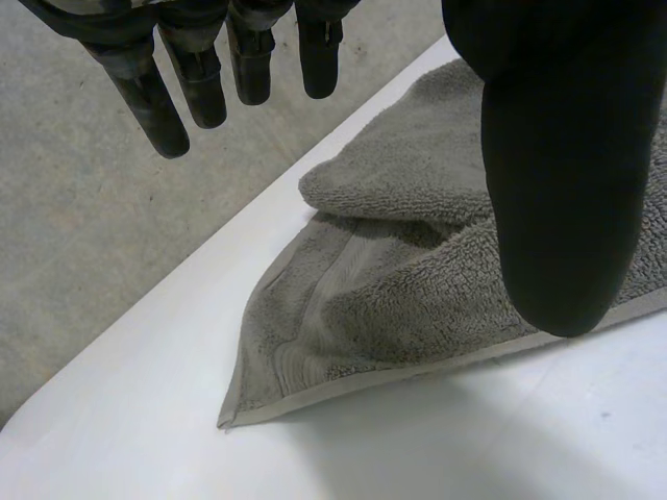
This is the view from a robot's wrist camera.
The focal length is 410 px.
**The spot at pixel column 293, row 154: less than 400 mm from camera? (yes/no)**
no

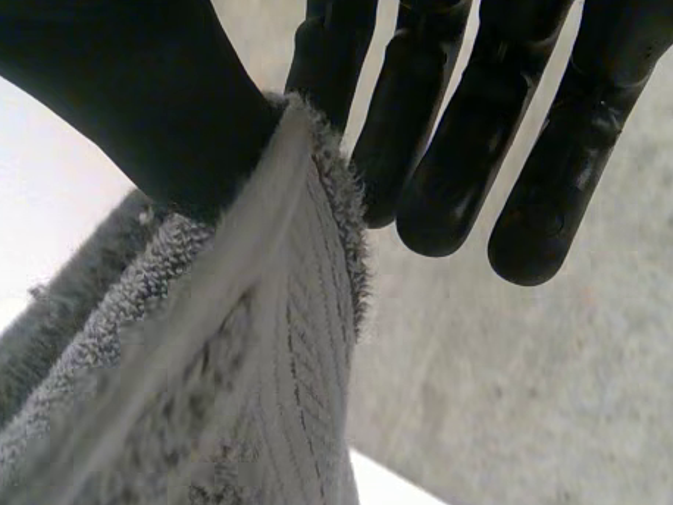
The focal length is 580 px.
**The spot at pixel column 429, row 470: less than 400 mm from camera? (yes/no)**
no

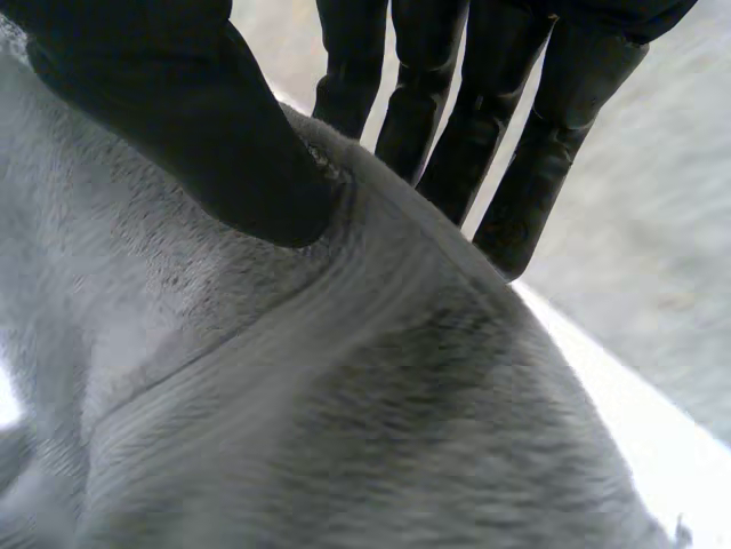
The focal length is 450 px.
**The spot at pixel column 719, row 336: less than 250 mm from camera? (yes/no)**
no

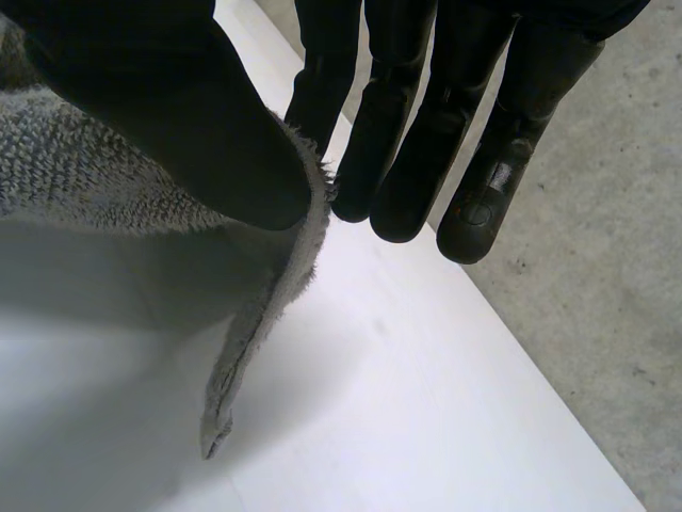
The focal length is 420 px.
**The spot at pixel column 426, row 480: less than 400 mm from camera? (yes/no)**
yes

